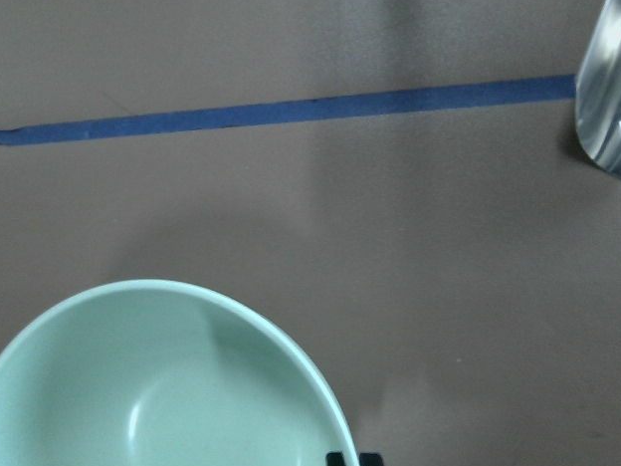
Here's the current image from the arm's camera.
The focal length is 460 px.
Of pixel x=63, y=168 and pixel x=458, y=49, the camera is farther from pixel x=63, y=168.
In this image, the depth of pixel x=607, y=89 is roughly 174 mm.
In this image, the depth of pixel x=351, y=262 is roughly 202 mm.
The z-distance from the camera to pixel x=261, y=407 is 193 mm.
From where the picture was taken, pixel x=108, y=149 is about 232 mm away.
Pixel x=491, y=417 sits 186 mm from the camera.
